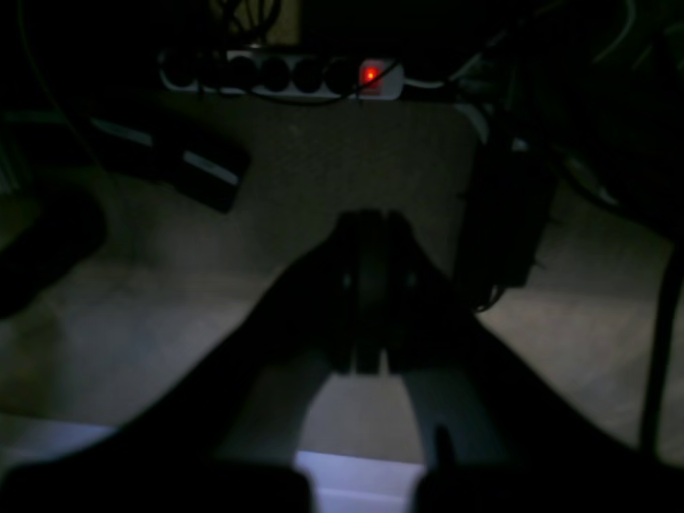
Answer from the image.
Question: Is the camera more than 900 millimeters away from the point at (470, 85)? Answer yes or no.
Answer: No.

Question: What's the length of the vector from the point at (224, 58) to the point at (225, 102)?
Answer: 121 millimeters.

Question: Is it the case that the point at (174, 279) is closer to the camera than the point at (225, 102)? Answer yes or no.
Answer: No.

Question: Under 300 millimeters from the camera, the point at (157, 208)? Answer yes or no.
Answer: No.

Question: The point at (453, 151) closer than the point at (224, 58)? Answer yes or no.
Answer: No.

